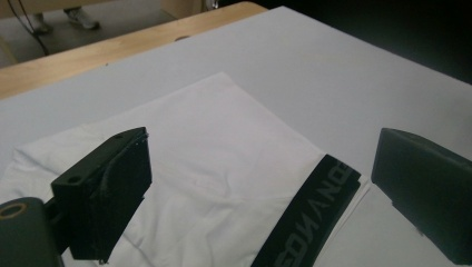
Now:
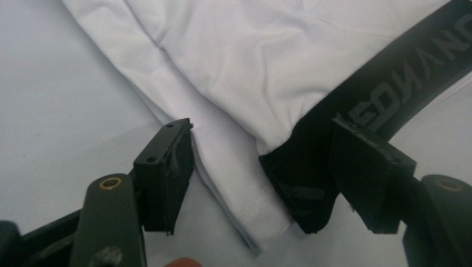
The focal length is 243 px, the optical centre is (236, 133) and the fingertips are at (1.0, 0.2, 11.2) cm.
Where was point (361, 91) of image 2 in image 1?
[278, 245]
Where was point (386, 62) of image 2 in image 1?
[290, 217]
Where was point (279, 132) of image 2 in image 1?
out of view
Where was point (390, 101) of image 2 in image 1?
[299, 246]
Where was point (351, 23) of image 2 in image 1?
[263, 195]
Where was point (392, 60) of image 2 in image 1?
[293, 214]
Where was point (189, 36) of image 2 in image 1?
[158, 238]
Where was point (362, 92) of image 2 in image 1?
[279, 246]
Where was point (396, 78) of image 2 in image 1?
[299, 227]
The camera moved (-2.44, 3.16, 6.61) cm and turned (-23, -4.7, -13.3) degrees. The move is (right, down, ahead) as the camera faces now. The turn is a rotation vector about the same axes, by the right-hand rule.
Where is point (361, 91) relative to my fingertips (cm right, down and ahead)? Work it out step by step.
Same point in image 1: (278, 245)
Lens distortion: small
With the camera's turn undone = (278, 245) rotated by (23, 4.7, 13.3) degrees = (280, 150)
Shift in x = 280 − 361 = -81 px
Pixels from centre = 280 − 236 = 44 px
Depth = (focal length × move right − pixels from centre × move ahead) / shift = (243 × (-2.44) − 44 × 6.61) / (-81) = (-592.92 − 290.84) / (-81) = -883.76 / (-81) = 10.9 cm
Right of the camera = (x − centre x) × depth / focal length = (361 − 236) × 10.9 / 243 = 5.6 cm
Down from the camera = (y − centre y) × depth / focal length = (91 − 133) × 10.9 / 243 = -1.9 cm
Offset = (right, down, depth) − fingertips = (5.6, -1.9, 10.9) − (1.0, 0.2, 11.2) = (4.6, -2.1, -0.3) cm
Between the fingers? no
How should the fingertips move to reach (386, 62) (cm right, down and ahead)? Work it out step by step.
Same point in image 1: (290, 217)
Lens distortion: small
With the camera's turn undone = (290, 217) rotated by (23, 4.7, 13.3) degrees = (298, 130)
Shift in x = 298 − 386 = -88 px
Pixels from centre = 298 − 236 = 62 px
Depth = (focal length × move right − pixels from centre × move ahead) / shift = (243 × (-2.44) − 62 × 6.61) / (-88) = (-592.92 − 409.82) / (-88) = -1002.74 / (-88) = 11.4 cm
Right of the camera ≈ 7.2 cm
Down from the camera ≈ -3.4 cm
Offset = (right, down, depth) − fingertips = (7.2, -3.4, 11.4) − (1.0, 0.2, 11.2) = (6.2, -3.6, 0.2) cm
Between the fingers? no
